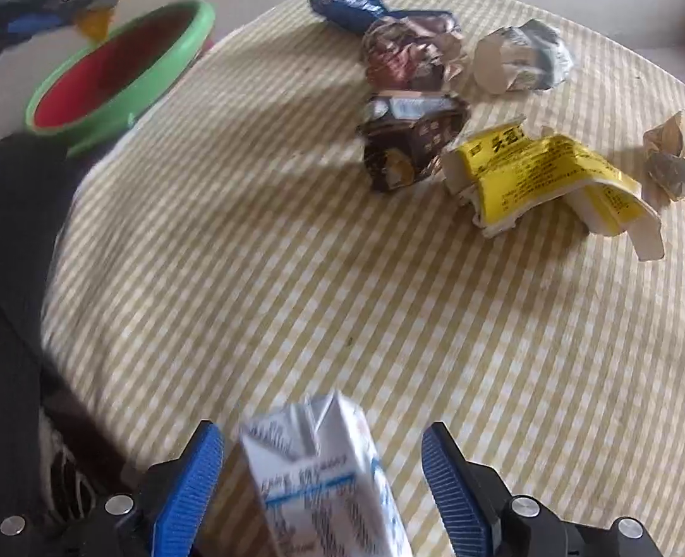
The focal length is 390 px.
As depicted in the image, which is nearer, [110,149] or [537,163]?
[537,163]

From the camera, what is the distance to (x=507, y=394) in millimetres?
157

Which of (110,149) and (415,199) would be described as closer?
(415,199)

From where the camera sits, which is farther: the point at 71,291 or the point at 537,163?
the point at 71,291

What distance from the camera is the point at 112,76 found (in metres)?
0.42

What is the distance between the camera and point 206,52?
318mm

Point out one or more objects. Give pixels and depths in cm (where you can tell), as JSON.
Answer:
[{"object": "milk carton", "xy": [345, 540]}, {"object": "table", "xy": [257, 287], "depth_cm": 19.5}]

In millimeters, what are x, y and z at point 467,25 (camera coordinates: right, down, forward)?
(117, -239, 294)

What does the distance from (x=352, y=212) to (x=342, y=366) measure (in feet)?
0.28

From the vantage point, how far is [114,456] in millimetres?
164

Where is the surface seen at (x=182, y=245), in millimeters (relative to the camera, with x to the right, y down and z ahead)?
(-93, -21, 215)

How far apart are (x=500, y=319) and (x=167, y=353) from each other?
0.548 ft

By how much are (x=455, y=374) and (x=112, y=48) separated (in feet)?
1.85

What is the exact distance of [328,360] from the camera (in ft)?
0.57

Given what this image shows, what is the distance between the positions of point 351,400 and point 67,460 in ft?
0.55

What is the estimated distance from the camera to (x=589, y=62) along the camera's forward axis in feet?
0.86

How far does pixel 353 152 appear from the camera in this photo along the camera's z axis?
228 millimetres

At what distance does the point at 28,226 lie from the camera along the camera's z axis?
212 millimetres
